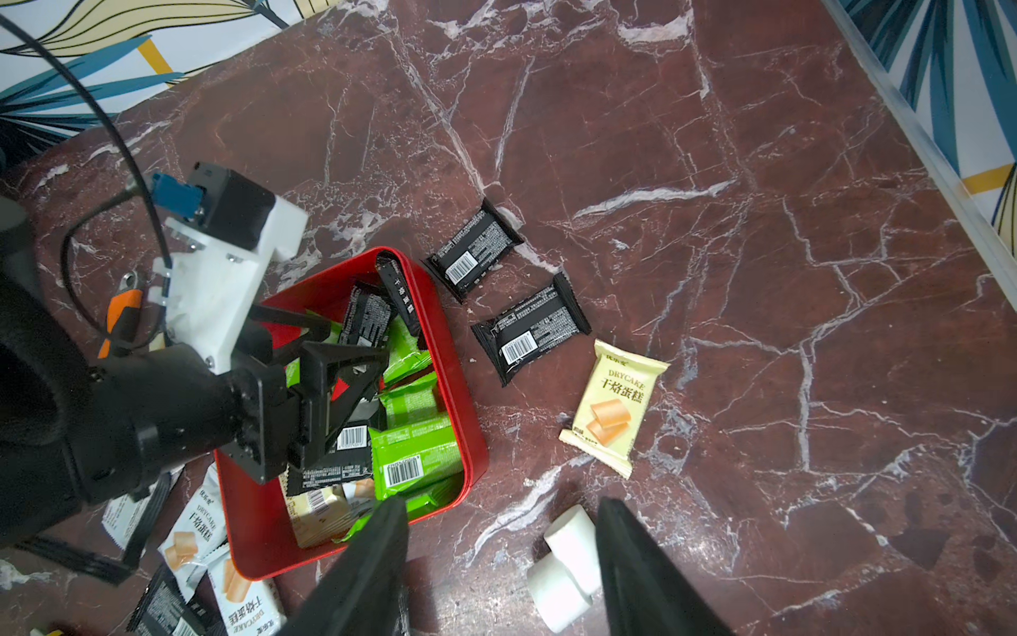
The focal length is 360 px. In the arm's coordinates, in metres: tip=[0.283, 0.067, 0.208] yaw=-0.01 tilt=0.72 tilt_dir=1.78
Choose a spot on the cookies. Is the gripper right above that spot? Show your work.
Cookies: at (415, 462)
Spot straight below the gripper: (547, 443)
Error right in the picture ≈ -0.095 m
Error up in the picture ≈ -0.013 m
Picture right, in the arm's axes = (cos(yaw), sin(yaw)) = (cos(-0.01), sin(-0.01)) = (1.000, -0.010)
Picture up, in the arm's axes = (-sin(yaw), cos(yaw)) = (0.010, 1.000)
Move = error right × picture right + error up × picture up = -0.095 × (1.000, -0.010) + (-0.013) × (0.010, 1.000) = (-0.095, -0.012) m
Target = tip + move = (0.283, 0.067) + (-0.095, -0.012) = (0.188, 0.055) m
Distance to move = √((-0.095)² + (-0.012)²) = 0.096 m
Lined up (within 0.02 m)? 0.096 ≥ 0.02, so no
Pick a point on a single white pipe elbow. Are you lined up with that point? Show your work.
Single white pipe elbow: at (562, 578)
Spot straight below the gripper: (547, 443)
Error right in the picture ≈ 0.010 m
Error up in the picture ≈ -0.077 m
Picture right, in the arm's axes = (cos(yaw), sin(yaw)) = (cos(-0.01), sin(-0.01)) = (1.000, -0.010)
Picture up, in the arm's axes = (-sin(yaw), cos(yaw)) = (0.010, 1.000)
Move = error right × picture right + error up × picture up = 0.010 × (1.000, -0.010) + (-0.077) × (0.010, 1.000) = (0.009, -0.077) m
Target = tip + move = (0.283, 0.067) + (0.009, -0.077) = (0.292, -0.010) m
Distance to move = √(0.009² + (-0.077)²) = 0.078 m
Lined up (within 0.02 m)? 0.078 ≥ 0.02, so no
